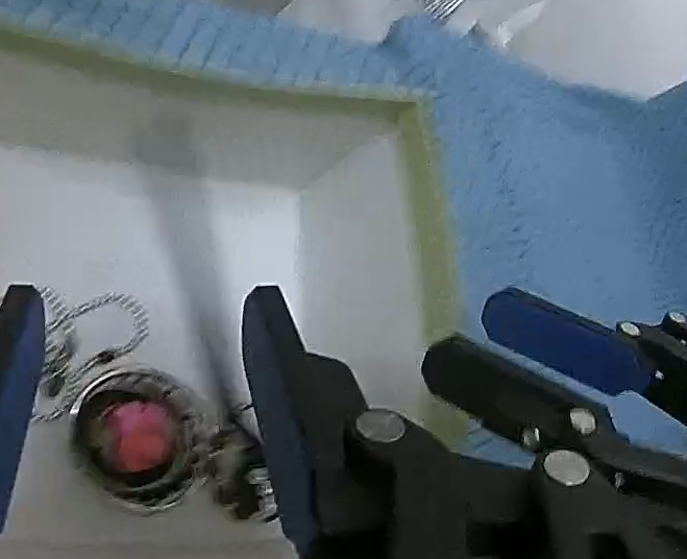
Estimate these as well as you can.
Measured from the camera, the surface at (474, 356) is 0.170 m away.
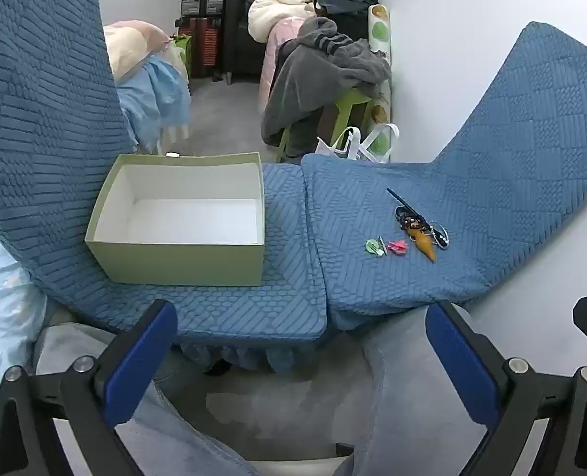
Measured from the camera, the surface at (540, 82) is 0.370 m away.
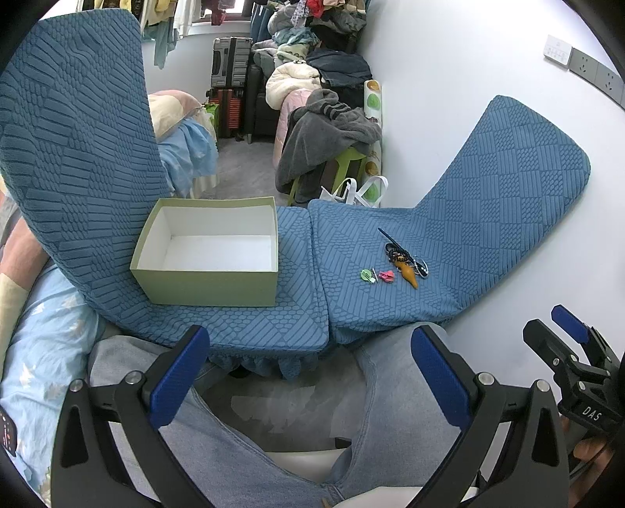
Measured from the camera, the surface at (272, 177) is 1.416 m away.
